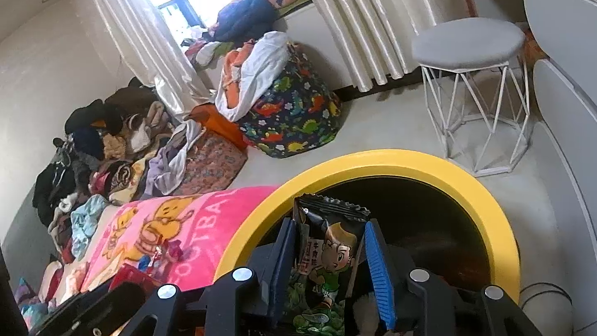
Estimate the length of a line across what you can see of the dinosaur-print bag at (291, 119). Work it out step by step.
Real size ≈ 49.4 cm
Endpoints: (269, 155), (319, 77)
Size in pixels = √((319 − 269)² + (155 − 77)²) = 93 px
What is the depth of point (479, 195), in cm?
17.0
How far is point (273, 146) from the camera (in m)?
1.302
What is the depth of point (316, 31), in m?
1.241
